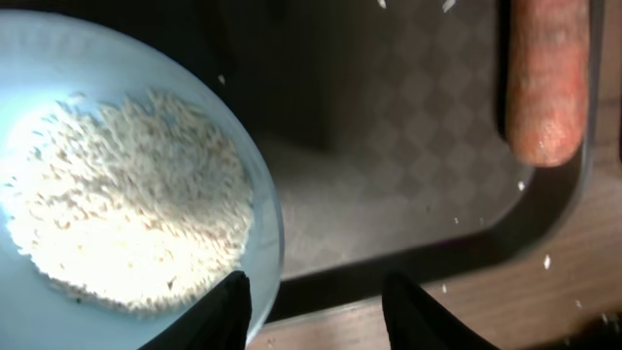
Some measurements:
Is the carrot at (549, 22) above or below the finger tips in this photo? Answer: above
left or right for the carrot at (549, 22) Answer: right
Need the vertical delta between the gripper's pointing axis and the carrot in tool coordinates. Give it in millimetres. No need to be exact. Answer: up by 72 mm
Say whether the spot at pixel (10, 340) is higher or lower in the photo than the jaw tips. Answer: lower
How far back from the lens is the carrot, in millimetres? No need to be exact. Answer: ~111 mm
